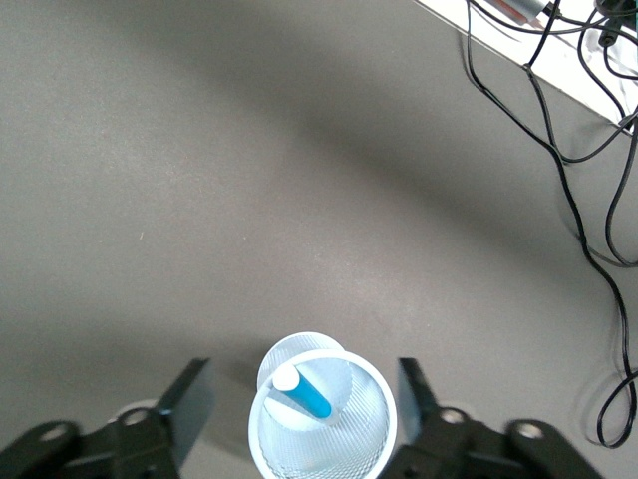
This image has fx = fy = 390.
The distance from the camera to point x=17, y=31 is 32.0 cm.
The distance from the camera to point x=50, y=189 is 30.8 cm.
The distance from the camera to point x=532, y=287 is 37.1 cm.
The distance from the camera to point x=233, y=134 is 34.1 cm.
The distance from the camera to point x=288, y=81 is 35.7 cm.
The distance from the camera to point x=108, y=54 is 33.1 cm.
